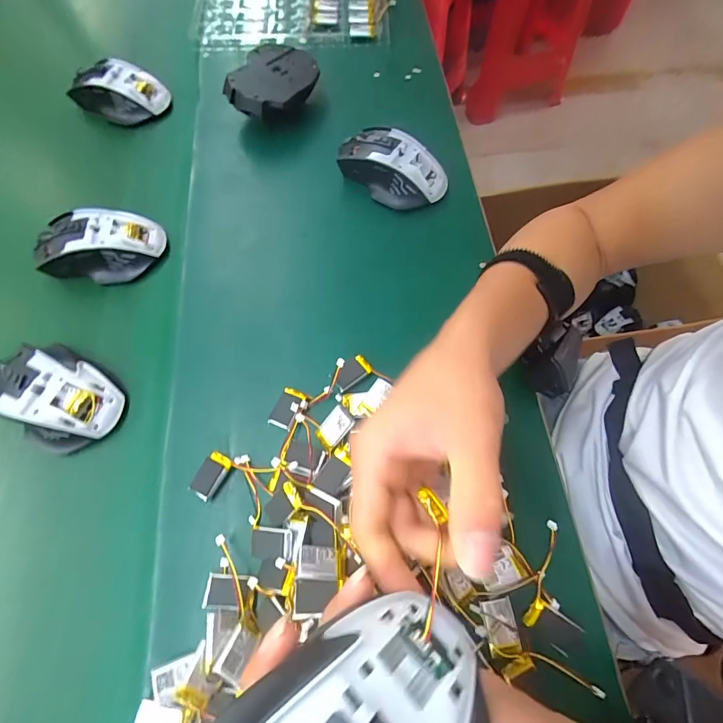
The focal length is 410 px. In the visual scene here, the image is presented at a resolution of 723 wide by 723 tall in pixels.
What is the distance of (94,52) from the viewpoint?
34.51 inches

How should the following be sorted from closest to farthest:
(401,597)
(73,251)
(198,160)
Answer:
1. (401,597)
2. (73,251)
3. (198,160)

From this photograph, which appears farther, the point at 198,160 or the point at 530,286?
the point at 198,160

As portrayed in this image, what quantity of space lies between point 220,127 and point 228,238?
17.8 cm

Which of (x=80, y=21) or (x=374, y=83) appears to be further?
(x=80, y=21)

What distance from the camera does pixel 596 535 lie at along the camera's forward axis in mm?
358

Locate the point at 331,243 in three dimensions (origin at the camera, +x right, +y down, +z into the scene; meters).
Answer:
(-0.030, -0.121, 0.415)

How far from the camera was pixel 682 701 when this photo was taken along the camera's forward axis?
0.707 ft

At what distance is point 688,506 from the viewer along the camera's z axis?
0.963 feet

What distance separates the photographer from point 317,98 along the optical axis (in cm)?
47.1

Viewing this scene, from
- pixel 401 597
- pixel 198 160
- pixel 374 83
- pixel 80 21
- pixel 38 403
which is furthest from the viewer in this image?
pixel 80 21

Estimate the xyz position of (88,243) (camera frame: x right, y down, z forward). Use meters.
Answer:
(-0.243, -0.105, 0.362)

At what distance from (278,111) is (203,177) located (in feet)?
0.36

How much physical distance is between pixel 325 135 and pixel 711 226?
0.38 meters

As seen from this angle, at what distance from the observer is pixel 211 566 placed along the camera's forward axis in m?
0.29

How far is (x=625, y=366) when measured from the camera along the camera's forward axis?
0.41 metres

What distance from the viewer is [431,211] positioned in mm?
411

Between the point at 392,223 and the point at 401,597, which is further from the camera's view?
the point at 392,223

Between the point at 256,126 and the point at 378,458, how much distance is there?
1.313 feet

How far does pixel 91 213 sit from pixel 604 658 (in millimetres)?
532

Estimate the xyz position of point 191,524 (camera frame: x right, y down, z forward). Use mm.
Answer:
(-123, 119, 295)

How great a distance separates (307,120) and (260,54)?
0.265ft

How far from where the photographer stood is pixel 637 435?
33.4 centimetres
